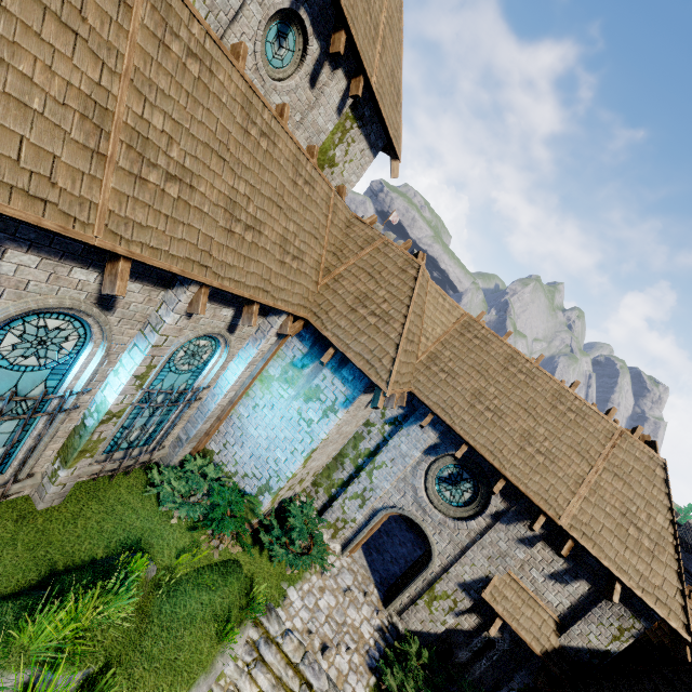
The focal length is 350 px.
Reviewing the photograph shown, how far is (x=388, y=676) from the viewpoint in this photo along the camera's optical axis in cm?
898

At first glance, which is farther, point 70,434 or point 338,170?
point 338,170

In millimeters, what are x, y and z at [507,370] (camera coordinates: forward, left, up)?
(11562, -5402, -813)

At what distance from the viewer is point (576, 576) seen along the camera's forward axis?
952 centimetres

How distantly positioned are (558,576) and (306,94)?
1478cm

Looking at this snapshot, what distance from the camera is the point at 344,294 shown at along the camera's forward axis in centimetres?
973

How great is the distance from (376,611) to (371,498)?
3.28 metres

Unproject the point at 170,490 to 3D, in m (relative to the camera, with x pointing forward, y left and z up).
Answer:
(9.06, 4.60, -3.78)

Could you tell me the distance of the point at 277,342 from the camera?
32.5 ft

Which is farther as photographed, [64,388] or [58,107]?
[64,388]

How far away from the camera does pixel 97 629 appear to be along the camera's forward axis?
19.4 feet

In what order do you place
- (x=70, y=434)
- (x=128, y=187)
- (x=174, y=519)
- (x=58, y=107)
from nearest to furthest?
(x=58, y=107)
(x=128, y=187)
(x=70, y=434)
(x=174, y=519)

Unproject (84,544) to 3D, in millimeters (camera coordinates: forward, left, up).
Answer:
(7043, 5315, -4039)

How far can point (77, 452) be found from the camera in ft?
21.9

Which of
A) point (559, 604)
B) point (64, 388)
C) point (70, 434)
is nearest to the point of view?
point (64, 388)

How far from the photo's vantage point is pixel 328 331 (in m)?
9.14

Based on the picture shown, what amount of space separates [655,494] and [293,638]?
34.9 ft

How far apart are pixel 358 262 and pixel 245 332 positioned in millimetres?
3941

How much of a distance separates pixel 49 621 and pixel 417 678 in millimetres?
8884

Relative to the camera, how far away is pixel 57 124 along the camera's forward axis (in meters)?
3.78

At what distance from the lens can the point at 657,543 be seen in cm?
919

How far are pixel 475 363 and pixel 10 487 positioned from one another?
11.9m

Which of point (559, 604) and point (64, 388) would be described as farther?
point (559, 604)
